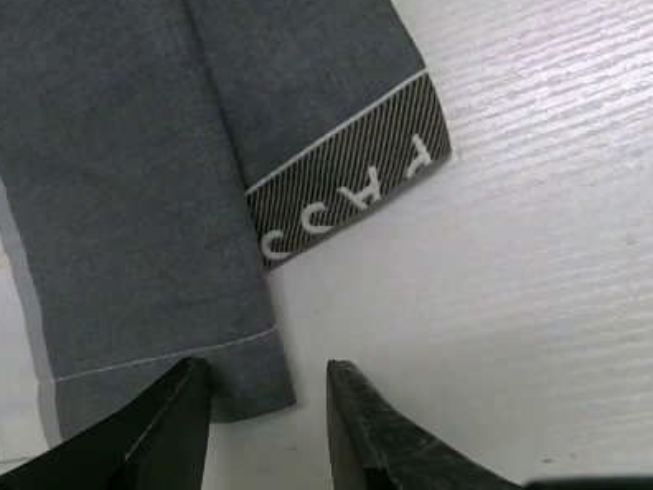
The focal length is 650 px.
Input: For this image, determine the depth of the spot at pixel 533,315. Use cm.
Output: 13.9
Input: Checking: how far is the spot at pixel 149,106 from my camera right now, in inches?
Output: 5.7
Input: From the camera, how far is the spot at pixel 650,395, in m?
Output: 0.133
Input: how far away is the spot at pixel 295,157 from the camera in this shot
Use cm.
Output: 14.7
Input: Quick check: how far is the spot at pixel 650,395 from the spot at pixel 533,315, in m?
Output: 0.028
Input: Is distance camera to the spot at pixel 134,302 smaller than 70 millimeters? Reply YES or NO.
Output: NO
